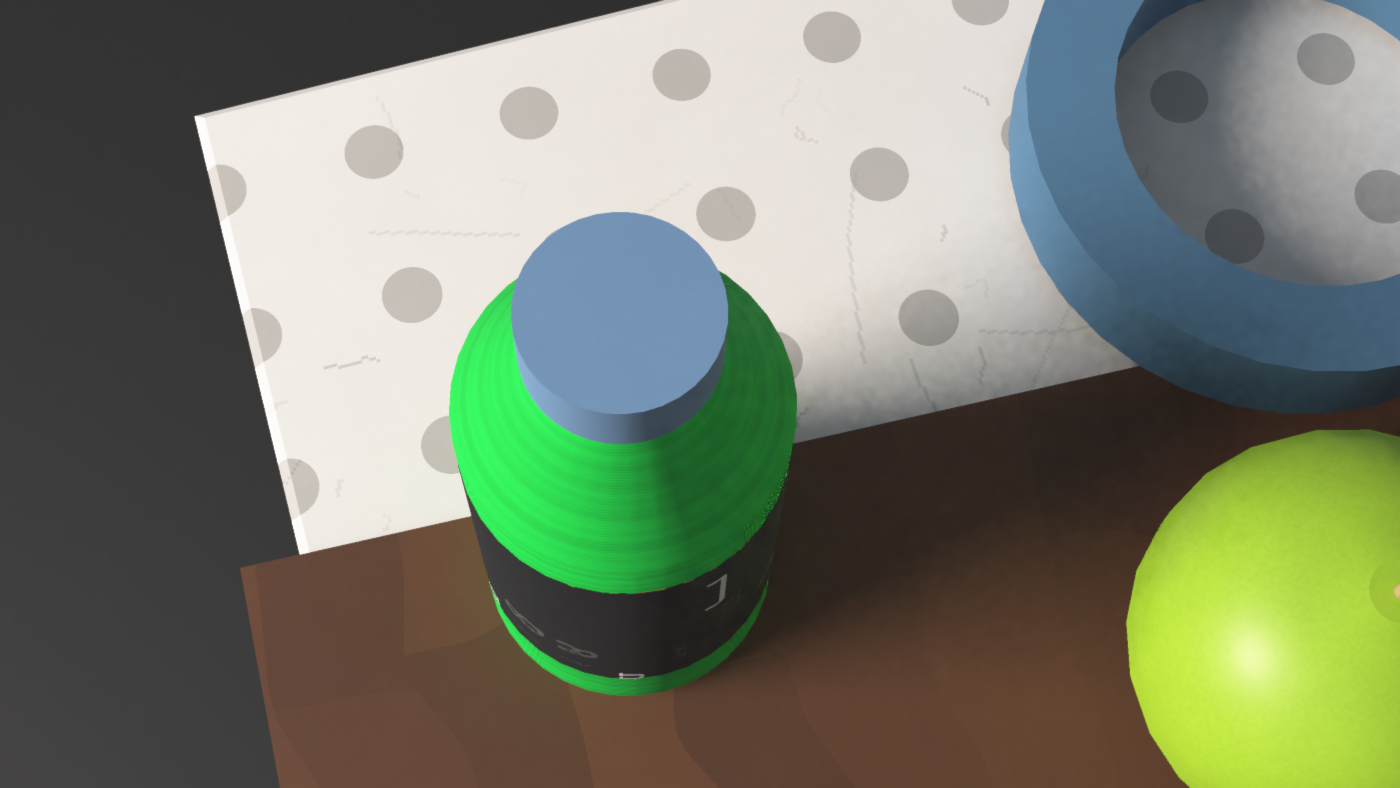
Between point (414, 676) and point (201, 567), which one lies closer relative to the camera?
point (414, 676)

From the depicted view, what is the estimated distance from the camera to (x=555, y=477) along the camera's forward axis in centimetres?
33.6

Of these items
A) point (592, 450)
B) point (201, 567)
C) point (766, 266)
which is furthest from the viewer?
point (201, 567)

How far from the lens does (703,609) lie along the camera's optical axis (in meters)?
0.381

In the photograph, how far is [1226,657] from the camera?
0.375m

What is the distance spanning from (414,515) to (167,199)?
718 millimetres

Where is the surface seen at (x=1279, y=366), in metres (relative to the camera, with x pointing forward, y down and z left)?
(0.428, -0.005, -0.107)

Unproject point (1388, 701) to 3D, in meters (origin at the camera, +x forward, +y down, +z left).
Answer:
(0.365, 0.049, -0.109)

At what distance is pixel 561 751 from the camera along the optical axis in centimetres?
42.5

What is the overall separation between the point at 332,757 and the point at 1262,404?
0.189m

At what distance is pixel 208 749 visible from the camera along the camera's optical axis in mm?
1032

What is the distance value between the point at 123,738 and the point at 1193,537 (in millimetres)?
741

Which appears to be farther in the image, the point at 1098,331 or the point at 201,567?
the point at 201,567

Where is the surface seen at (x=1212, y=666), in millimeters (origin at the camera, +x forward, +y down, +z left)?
(376, 44, -83)

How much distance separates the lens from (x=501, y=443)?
1.117 ft

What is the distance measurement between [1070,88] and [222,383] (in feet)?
2.333

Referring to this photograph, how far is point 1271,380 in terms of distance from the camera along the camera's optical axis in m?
0.435

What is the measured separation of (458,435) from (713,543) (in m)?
0.042

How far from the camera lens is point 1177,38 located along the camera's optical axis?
0.480m

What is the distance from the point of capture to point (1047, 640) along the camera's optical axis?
434mm

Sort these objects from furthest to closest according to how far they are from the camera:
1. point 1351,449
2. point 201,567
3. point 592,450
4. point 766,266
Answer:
1. point 201,567
2. point 766,266
3. point 1351,449
4. point 592,450

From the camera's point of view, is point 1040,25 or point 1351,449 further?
point 1040,25
